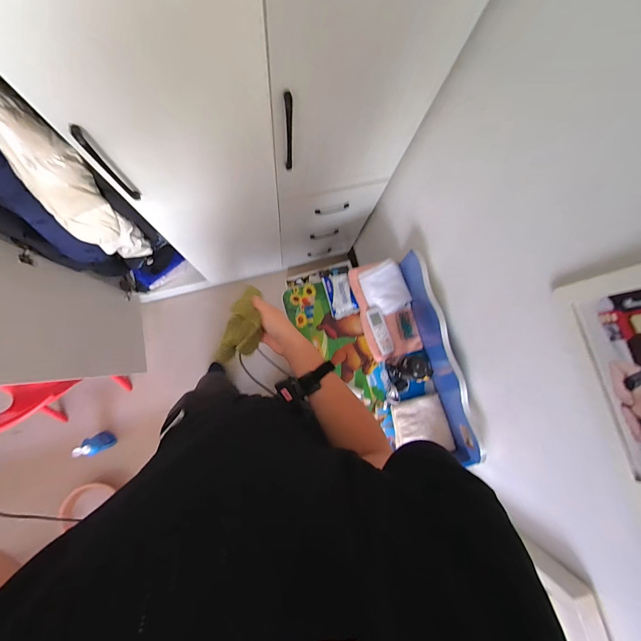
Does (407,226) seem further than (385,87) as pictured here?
Yes

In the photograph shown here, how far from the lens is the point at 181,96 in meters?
0.526

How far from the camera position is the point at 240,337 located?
625mm

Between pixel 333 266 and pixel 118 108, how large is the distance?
1.165 meters

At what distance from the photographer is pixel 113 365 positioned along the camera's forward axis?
4.106 ft

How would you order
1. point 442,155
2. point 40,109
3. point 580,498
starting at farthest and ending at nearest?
point 442,155 > point 580,498 > point 40,109

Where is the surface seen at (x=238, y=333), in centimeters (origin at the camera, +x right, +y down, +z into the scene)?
(-16.8, 2.7, 62.4)

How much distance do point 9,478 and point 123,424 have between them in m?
0.410

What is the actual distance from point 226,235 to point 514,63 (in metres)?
0.947

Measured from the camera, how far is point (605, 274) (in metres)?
0.453

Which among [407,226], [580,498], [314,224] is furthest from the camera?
[314,224]

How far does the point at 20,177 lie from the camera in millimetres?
610

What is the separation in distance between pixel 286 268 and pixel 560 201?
1110 millimetres

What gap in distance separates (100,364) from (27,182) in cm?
79.0

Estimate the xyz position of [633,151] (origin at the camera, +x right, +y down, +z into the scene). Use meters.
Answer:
(0.491, -0.265, 0.479)

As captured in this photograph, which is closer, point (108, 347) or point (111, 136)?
point (111, 136)

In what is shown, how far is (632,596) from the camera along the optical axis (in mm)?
556

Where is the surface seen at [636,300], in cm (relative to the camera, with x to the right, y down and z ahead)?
(43.4, -2.7, 41.9)

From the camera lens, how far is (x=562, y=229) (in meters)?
0.556

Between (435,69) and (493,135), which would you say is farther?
(493,135)

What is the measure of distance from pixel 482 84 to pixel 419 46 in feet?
0.737

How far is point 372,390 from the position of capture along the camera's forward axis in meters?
1.036

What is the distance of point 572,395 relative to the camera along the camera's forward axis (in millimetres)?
568
